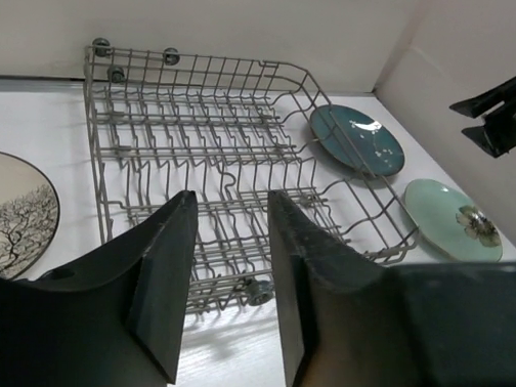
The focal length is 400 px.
sideways alignment to the tree drawing at (15, 228):
left by 26.6 centimeters
remaining stroke from fingertips to the tree drawing at (15, 228):
14.6 centimeters
